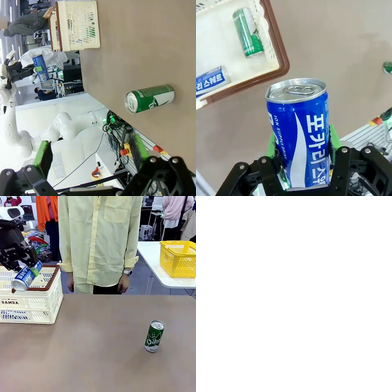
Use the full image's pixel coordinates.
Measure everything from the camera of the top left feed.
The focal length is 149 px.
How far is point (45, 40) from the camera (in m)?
6.926
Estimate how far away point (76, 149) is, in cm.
225.7
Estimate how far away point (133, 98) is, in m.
0.324
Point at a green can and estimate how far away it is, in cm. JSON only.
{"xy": [150, 98], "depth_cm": 32.0}
